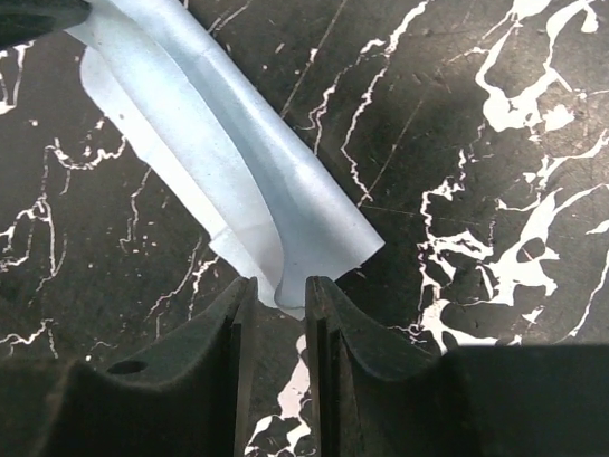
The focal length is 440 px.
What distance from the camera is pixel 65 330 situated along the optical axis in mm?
224

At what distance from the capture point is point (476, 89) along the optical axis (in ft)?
0.452

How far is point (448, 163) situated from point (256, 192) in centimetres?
6.7

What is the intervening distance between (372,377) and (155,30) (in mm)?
138

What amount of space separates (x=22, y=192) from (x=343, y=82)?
16.6cm

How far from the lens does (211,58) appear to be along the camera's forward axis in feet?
0.503

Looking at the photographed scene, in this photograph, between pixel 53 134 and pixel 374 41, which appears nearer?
pixel 374 41

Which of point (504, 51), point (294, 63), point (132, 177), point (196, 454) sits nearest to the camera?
point (196, 454)

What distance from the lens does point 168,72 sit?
0.498 feet

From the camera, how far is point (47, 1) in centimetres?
11.3

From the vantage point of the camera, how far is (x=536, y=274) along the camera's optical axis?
14.5 centimetres

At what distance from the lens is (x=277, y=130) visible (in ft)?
0.510

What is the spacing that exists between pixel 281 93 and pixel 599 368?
0.140 m

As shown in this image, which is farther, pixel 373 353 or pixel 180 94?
pixel 180 94

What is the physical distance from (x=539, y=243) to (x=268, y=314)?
0.338 ft

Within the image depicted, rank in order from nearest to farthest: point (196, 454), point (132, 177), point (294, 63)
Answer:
point (196, 454) < point (294, 63) < point (132, 177)

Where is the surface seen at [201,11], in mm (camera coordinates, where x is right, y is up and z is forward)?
(-38, 80, 159)

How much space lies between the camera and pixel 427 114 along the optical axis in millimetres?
144

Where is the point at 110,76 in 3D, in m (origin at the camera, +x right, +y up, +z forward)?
(-0.081, 0.063, 0.179)

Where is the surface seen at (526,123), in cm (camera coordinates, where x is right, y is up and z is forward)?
(6.8, 3.2, 13.6)

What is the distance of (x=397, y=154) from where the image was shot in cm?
15.0

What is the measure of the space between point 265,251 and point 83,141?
9.8 cm

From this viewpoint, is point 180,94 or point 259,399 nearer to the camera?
point 180,94
